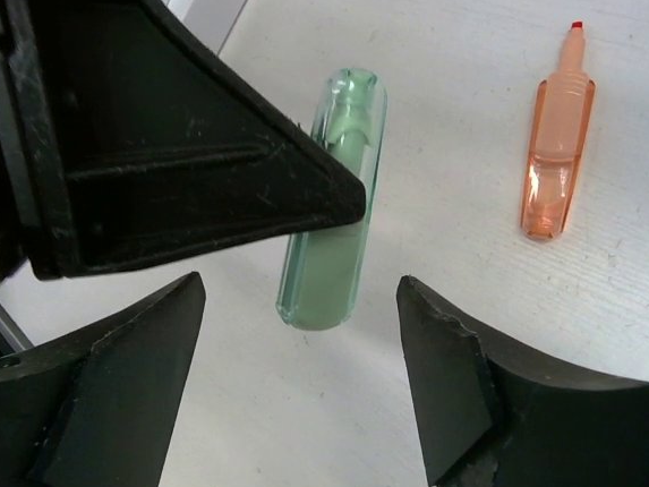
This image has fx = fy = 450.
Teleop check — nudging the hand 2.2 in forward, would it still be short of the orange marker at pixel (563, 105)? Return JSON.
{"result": true}
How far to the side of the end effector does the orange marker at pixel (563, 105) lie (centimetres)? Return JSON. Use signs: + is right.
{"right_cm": 13.0}
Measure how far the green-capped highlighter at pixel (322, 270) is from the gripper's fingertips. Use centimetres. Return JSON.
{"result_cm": 1.5}
